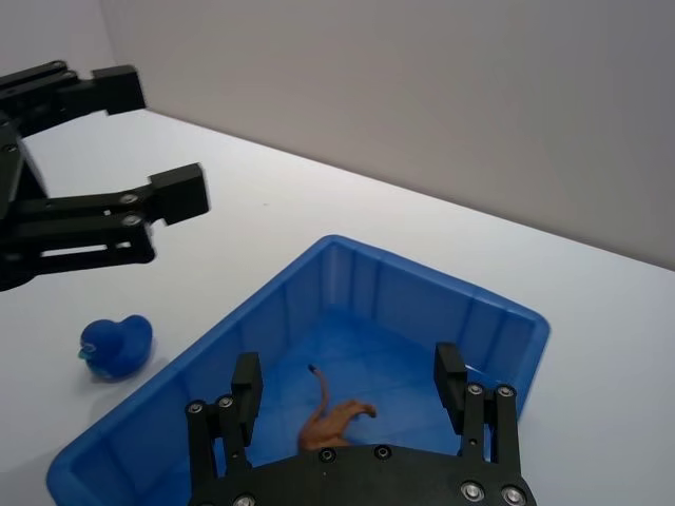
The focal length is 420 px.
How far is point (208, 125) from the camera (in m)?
0.715
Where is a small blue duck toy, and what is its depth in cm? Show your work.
Location: (117, 349)
Edges: (116, 322), (116, 381)
Size in the image = 381 − 322 = 59 px
Real size ≈ 4.4 cm
Depth = focal length × real size ÷ size in the image = 420 × 4.4 ÷ 59 = 31.3 cm
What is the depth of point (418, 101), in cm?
49.5
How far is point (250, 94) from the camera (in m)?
0.631
